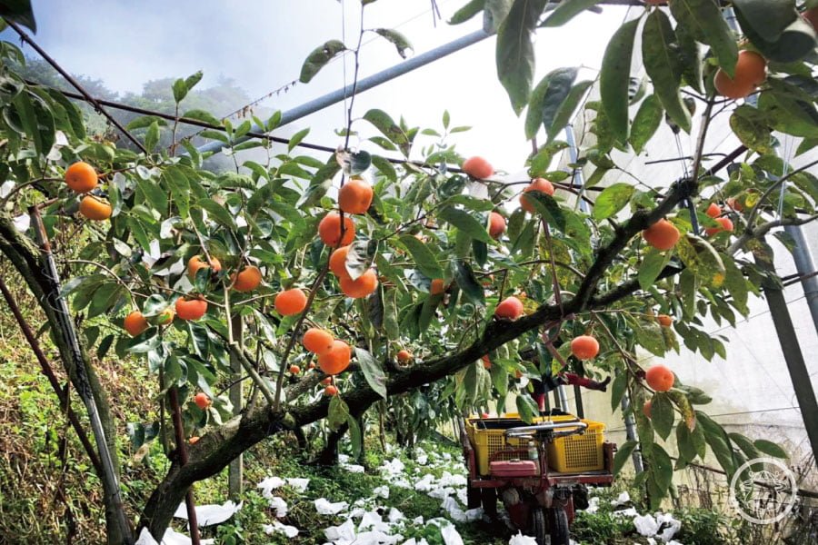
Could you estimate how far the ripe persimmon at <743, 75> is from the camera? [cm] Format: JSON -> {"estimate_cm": 95.3}
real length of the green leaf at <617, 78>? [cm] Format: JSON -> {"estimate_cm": 16.4}
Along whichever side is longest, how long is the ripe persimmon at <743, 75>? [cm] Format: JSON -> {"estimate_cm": 8.5}
